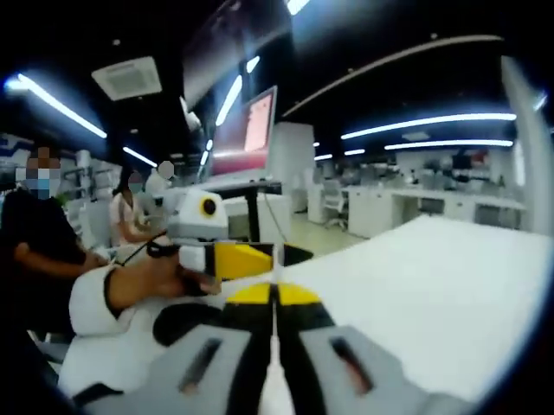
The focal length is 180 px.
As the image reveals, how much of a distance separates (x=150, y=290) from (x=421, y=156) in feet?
18.532

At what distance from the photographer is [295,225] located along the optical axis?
3658mm

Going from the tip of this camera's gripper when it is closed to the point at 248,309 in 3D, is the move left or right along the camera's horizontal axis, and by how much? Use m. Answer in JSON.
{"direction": "left", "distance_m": 0.026}

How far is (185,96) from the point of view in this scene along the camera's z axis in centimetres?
63.6

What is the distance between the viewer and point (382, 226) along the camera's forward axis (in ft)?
7.188

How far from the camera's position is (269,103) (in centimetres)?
41.3

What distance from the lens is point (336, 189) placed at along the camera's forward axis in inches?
122.60

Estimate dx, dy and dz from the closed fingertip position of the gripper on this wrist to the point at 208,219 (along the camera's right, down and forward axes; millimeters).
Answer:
(-102, -36, 105)

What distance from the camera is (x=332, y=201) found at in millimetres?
3211

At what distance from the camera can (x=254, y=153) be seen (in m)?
0.436

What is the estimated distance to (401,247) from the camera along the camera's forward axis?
15.59 inches

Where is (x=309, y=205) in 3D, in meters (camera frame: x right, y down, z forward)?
(0.705, 0.009, 3.743)

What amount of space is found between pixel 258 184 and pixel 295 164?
4.254 metres

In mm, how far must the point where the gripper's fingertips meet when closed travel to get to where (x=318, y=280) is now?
210

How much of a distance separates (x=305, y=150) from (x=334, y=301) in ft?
15.257

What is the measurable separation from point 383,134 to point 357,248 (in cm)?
528.9

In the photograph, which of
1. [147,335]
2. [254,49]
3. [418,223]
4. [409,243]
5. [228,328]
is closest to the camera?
[228,328]

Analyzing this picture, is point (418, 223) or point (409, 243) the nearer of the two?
point (409, 243)

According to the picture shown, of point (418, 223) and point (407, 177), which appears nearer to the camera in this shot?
point (418, 223)

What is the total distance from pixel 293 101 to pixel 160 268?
13.832ft

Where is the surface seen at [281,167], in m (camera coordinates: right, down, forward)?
(0.151, -0.920, 4.371)

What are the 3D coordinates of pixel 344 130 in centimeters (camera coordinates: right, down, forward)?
(201.5, -215.2, 469.9)

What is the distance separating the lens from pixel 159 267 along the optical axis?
21.2 centimetres

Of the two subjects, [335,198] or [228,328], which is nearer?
[228,328]

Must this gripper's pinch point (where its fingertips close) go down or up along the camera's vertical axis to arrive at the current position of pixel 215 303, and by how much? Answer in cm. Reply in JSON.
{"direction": "down", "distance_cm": 10.1}

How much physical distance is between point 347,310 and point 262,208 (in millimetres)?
1676

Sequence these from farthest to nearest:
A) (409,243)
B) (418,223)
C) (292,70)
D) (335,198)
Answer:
(335,198), (292,70), (418,223), (409,243)
